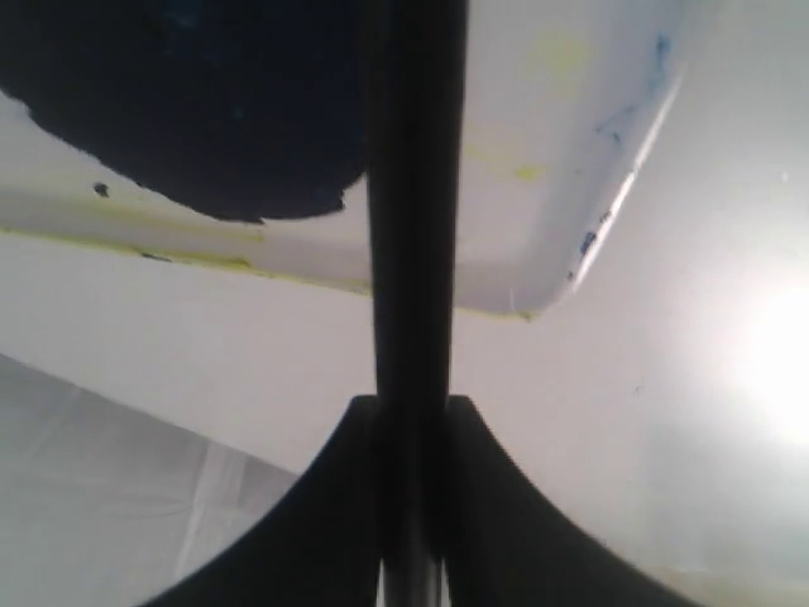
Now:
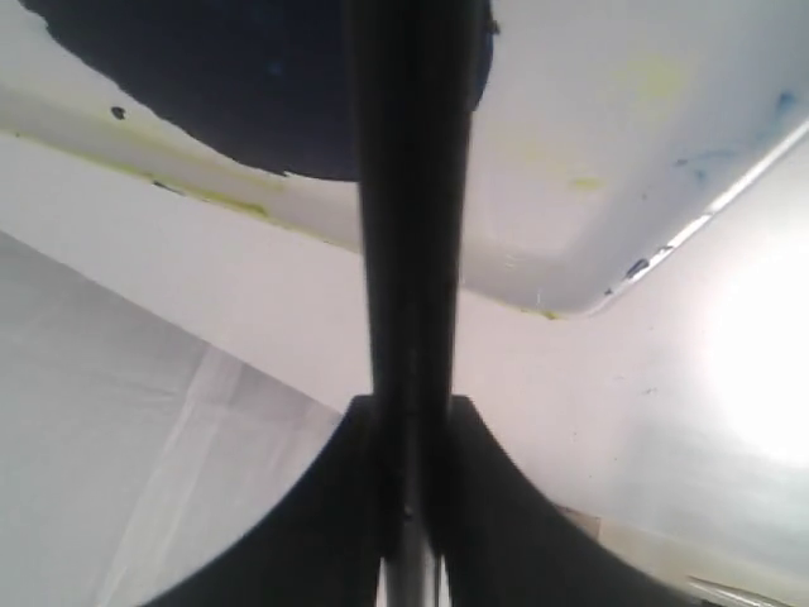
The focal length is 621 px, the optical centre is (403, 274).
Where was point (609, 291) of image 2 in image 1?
[571, 274]
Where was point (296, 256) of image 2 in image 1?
[283, 312]
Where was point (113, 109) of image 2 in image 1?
[96, 187]
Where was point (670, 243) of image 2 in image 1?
[609, 209]
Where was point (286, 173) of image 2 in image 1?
[263, 221]
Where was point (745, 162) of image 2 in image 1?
[648, 114]
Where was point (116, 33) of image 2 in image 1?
[95, 108]
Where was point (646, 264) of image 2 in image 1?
[595, 237]
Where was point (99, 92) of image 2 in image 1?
[82, 172]
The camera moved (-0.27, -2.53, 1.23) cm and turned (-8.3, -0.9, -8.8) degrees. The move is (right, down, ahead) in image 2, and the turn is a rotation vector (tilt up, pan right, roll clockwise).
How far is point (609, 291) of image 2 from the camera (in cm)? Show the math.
Same point in image 1: (571, 274)
Lens distortion: small
Without the rotation = (571, 274) rotated by (8.3, 0.9, 8.8) degrees = (588, 211)
Disparity in y = 211 − 291 = -80 px
Pixels from centre = 211 − 274 = -63 px
Depth = (focal length × move down − pixels from centre × move ahead) / disparity = (621 × (-2.53) − (-63) × 1.23) / (-80) = (-1571.13 − (-77.49)) / (-80) = -1493.64 / (-80) = 18.7 cm
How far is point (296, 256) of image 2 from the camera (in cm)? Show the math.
Same point in image 1: (283, 312)
Lens distortion: small
Without the rotation = (283, 312) rotated by (8.3, 0.9, 8.8) degrees = (295, 204)
Disparity in y = 204 − 256 = -52 px
Pixels from centre = 204 − 274 = -70 px
Depth = (focal length × move down − pixels from centre × move ahead) / disparity = (621 × (-2.53) − (-70) × 1.23) / (-52) = (-1571.13 − (-86.1)) / (-52) = -1485.03 / (-52) = 28.6 cm
